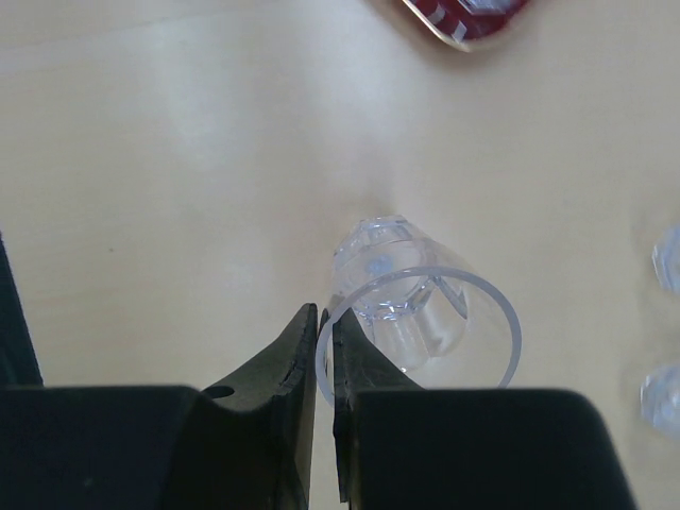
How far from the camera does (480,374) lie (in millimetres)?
261

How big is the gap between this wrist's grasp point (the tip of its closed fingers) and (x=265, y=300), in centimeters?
11.0

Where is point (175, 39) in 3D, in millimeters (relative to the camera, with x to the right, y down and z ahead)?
(-92, -120, 229)

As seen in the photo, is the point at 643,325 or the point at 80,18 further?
the point at 643,325

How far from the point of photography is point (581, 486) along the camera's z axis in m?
0.029

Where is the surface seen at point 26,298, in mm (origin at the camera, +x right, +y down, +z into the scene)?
(-190, 24, 250)

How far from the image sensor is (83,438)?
0.032m

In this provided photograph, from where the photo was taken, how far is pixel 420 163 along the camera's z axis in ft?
0.788

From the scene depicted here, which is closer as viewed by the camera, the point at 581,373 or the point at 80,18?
the point at 80,18

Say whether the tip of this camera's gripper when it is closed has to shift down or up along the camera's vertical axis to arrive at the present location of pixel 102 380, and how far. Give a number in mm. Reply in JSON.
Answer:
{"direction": "down", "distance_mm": 57}

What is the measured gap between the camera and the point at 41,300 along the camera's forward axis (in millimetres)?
250

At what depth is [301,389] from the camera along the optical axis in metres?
0.078

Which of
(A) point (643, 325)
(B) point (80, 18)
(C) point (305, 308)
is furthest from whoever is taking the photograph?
(A) point (643, 325)

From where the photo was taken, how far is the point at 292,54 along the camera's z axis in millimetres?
231

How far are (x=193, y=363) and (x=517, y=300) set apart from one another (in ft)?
0.659

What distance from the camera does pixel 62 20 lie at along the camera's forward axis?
0.745 ft

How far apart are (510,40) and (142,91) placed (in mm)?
207

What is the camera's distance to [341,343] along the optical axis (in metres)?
0.102

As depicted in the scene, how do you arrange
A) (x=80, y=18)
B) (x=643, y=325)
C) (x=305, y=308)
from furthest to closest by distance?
1. (x=643, y=325)
2. (x=80, y=18)
3. (x=305, y=308)

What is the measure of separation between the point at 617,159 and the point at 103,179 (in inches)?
11.70

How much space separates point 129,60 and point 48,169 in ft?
0.257

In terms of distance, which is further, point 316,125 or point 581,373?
point 581,373

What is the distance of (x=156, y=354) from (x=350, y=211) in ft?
0.480

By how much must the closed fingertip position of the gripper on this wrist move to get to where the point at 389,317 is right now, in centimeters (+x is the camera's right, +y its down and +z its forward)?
(3.4, 1.6, 10.4)

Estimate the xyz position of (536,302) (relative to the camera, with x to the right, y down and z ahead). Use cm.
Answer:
(11.7, 2.7, 25.2)

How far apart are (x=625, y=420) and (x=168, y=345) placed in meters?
0.290

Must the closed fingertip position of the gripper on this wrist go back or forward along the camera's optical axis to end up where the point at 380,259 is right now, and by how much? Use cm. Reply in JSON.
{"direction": "forward", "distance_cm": 8.7}
